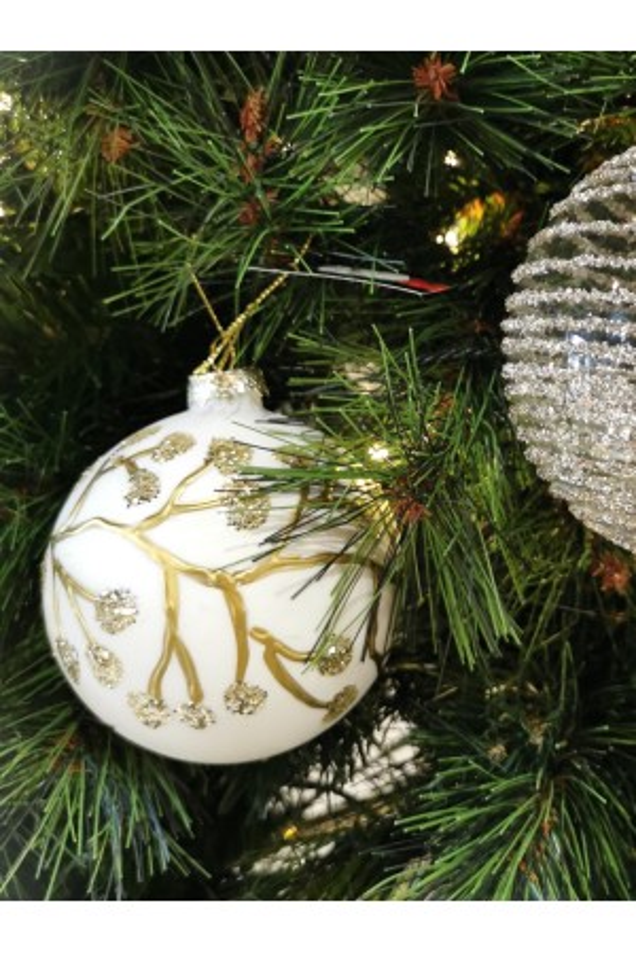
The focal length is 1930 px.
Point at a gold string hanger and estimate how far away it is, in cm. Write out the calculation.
Location: (238, 325)
Edge pixels: (193, 372), (308, 240)
Apparent span = √((308 - 193)² + (372 - 240)²) = 175 px
Actual span ≈ 4.1 cm
Depth = focal length · actual span / apparent span = 1930 · 4.1 / 175 = 45.2 cm
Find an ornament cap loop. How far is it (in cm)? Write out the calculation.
Location: (225, 386)
Edge pixels: (189, 391), (263, 382)
Apparent span = √((263 - 189)² + (391 - 382)²) = 75 px
Actual span ≈ 1.7 cm
Depth = focal length · actual span / apparent span = 1930 · 1.7 / 75 = 43.7 cm
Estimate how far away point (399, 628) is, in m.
0.452
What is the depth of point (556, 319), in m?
0.398
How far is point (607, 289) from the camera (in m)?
0.389
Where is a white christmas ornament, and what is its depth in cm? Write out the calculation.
Location: (208, 588)
Edge pixels: (149, 427), (268, 753)
Apparent span = √((268 - 149)² + (753 - 427)²) = 347 px
Actual span ≈ 7.6 cm
Depth = focal length · actual span / apparent span = 1930 · 7.6 / 347 = 42.3 cm
